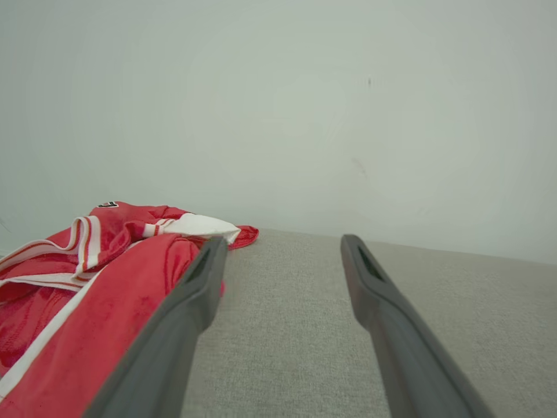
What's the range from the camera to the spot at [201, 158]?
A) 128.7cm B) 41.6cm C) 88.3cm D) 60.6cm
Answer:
D) 60.6cm
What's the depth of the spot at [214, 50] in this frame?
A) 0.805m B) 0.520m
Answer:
B) 0.520m
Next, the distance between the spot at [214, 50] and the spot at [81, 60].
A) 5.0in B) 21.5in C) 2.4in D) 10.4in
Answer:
D) 10.4in
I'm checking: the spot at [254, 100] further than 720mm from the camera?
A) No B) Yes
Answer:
A) No
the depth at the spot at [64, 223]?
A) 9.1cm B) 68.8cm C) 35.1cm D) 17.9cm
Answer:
B) 68.8cm
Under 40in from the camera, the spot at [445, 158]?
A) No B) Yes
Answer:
B) Yes
